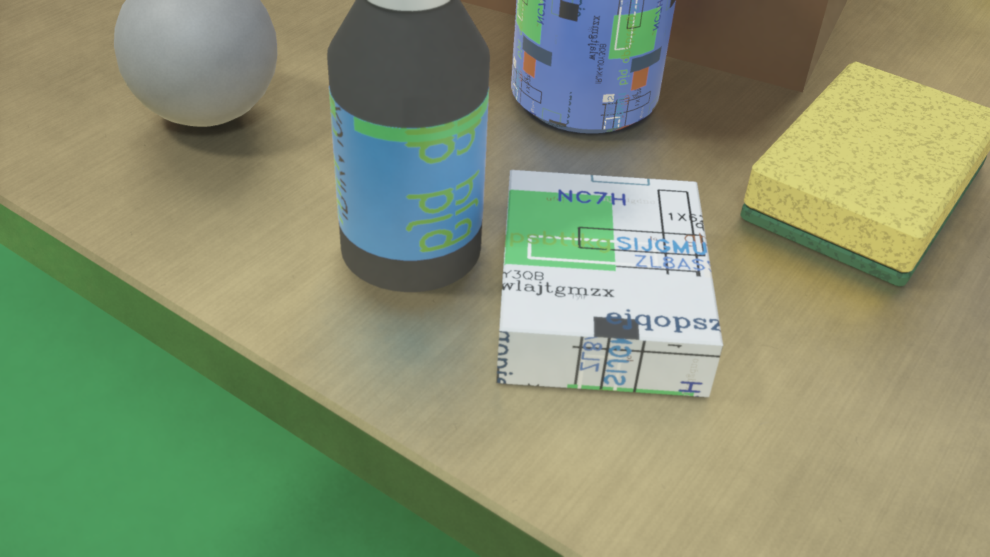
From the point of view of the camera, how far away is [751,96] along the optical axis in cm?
47.8

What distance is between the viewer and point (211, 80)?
0.402m

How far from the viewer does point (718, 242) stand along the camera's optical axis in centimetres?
39.8

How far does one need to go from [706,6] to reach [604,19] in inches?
3.63

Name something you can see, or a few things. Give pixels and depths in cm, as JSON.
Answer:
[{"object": "box", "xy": [607, 285], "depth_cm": 33.8}, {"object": "ball", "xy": [196, 56], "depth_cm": 39.6}]

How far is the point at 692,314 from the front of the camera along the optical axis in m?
0.330

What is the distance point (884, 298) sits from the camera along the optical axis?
37.8 centimetres

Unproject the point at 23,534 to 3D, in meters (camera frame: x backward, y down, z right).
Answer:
(-1.058, 0.259, -0.478)

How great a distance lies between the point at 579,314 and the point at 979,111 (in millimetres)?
214

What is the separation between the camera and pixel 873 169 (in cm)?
39.4

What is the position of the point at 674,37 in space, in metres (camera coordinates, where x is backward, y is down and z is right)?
(-0.494, -0.114, 0.085)

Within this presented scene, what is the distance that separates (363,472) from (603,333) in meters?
0.091

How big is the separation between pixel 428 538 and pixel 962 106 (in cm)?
77.5

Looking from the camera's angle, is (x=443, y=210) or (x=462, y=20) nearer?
(x=462, y=20)

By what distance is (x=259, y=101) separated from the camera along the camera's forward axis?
1.497 ft

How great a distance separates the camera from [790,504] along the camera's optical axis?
30.8 cm

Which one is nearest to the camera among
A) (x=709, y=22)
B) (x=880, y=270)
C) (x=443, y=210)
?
(x=443, y=210)

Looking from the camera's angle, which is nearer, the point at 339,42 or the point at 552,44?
the point at 339,42
